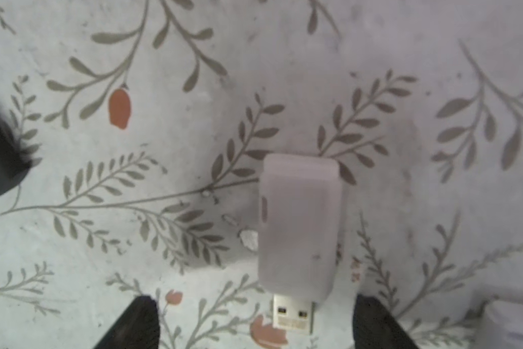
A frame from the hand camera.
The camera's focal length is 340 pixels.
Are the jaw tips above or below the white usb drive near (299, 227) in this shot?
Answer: below
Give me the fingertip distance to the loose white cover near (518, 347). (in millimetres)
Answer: around 66 millimetres
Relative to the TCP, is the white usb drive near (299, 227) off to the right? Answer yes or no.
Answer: yes
